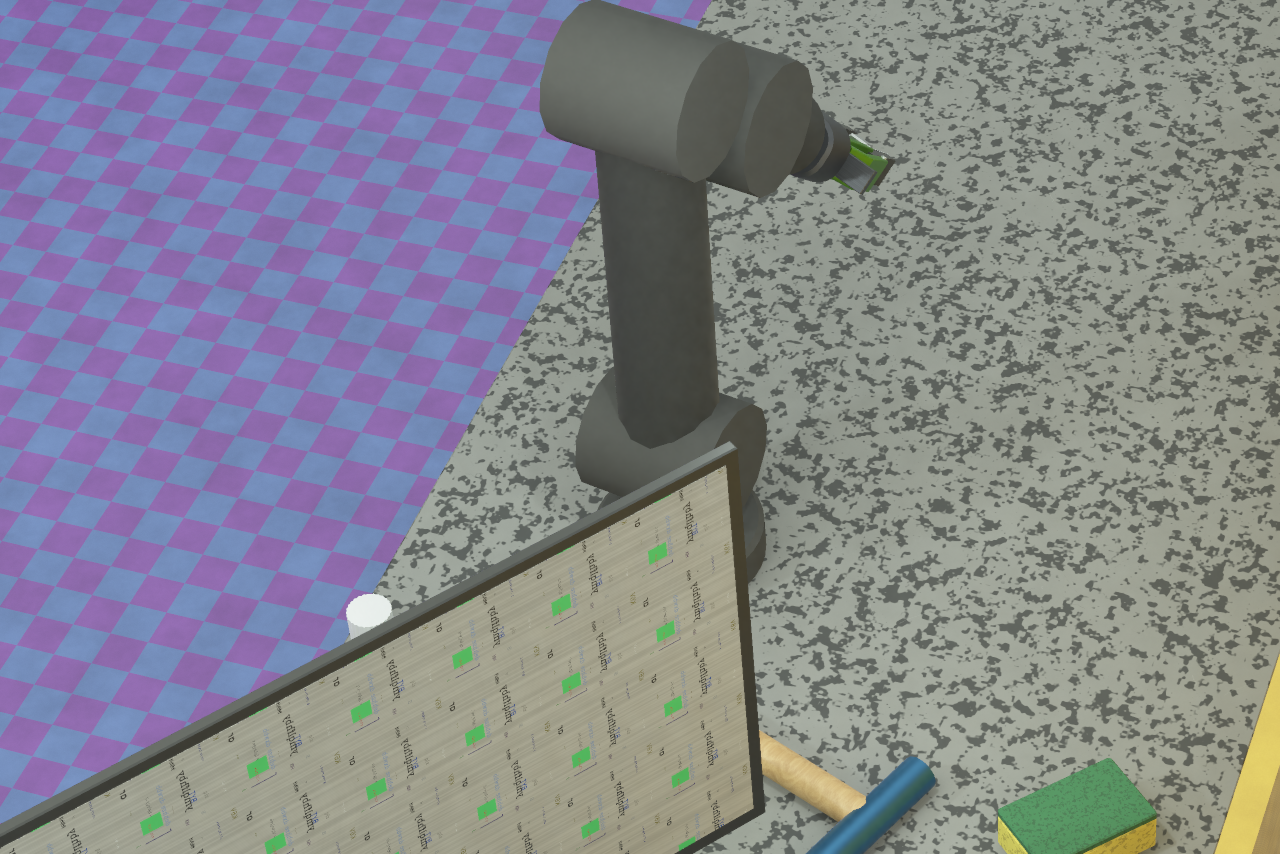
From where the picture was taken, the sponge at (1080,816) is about 2.4 m away.
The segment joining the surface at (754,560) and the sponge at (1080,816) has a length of 0.3 m.
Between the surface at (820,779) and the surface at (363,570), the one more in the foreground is the surface at (820,779).
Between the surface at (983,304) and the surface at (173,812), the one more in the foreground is the surface at (173,812).
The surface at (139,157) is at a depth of 4.1 m.
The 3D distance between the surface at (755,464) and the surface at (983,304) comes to 0.3 m.
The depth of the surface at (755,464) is 2.6 m.
